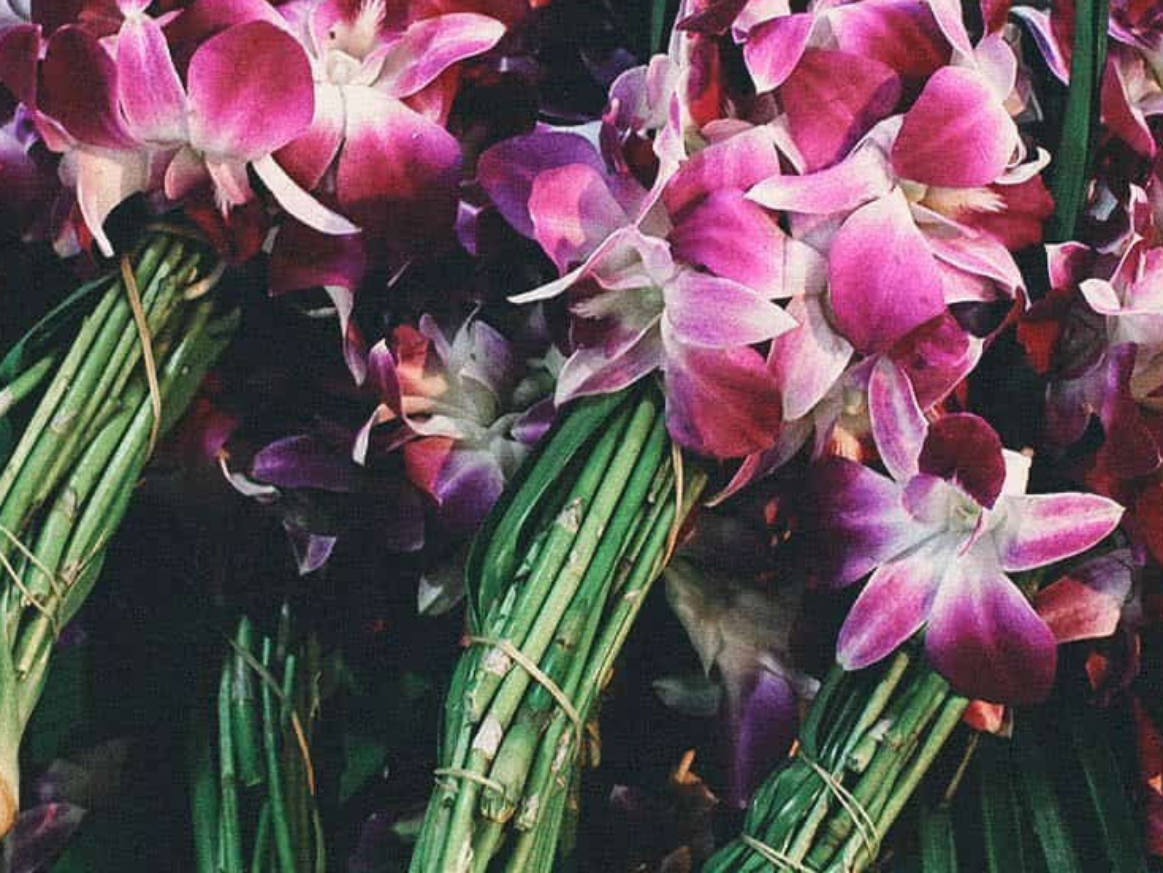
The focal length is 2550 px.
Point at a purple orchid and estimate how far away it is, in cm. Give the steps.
Location: (949, 547)
Opposite edges: (873, 376), (1029, 699)
Size in pixels = sqrt((1029 - 873)^2 + (699 - 376)^2) = 359 px
Actual size ≈ 7.6 cm
Distance = focal length * actual size / size in pixels = 2550 * 7.6 / 359 = 54.0 cm
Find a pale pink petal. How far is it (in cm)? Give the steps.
Location: (881, 274)
Opposite edges: (878, 350), (883, 197)
Size in pixels = sqrt((883 - 878)^2 + (350 - 197)^2) = 153 px
Actual size ≈ 3.1 cm
Distance = focal length * actual size / size in pixels = 2550 * 3.1 / 153 = 51.7 cm
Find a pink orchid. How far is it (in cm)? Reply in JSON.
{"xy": [171, 111], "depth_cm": 53.2}
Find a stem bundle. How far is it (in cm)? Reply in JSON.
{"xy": [35, 523], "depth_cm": 54.9}
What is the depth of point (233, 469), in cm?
59.8
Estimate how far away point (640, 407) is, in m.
0.544
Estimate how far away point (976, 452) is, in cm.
52.8
